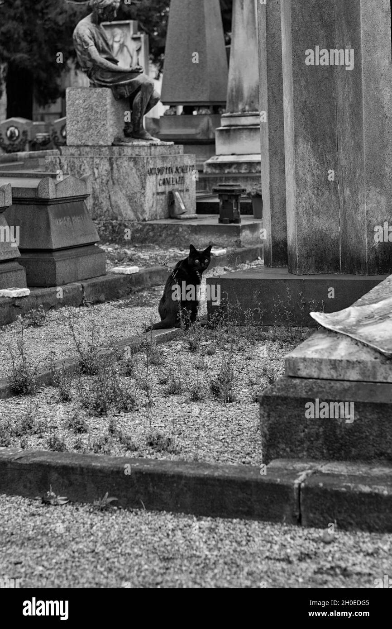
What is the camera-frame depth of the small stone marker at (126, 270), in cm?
1027.3
